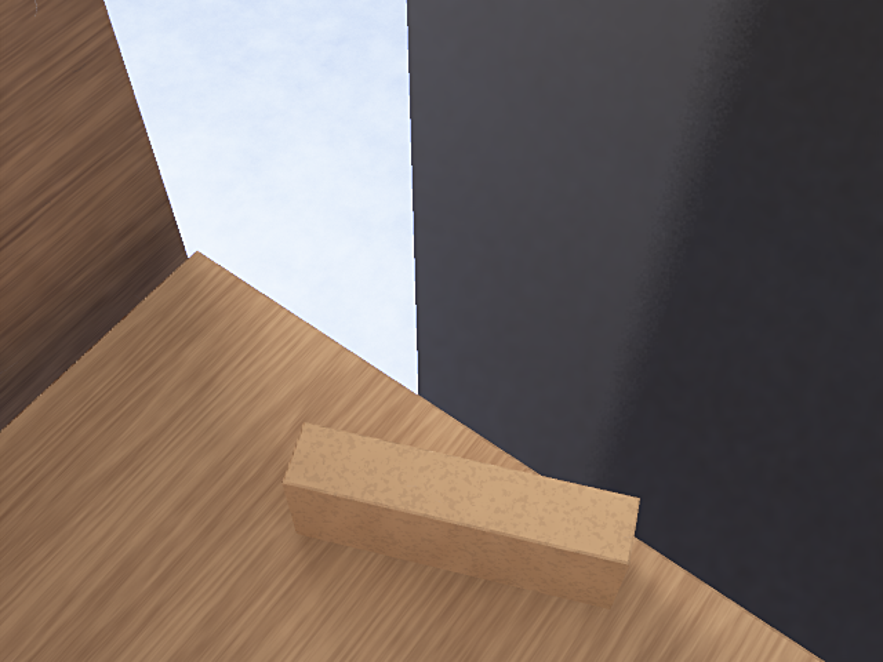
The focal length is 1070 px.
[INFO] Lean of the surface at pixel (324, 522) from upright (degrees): 0
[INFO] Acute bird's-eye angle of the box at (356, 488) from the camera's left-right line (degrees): 14
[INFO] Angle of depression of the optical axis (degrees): 57
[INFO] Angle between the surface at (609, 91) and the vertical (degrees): 0
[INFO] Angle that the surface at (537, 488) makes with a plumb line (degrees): 90
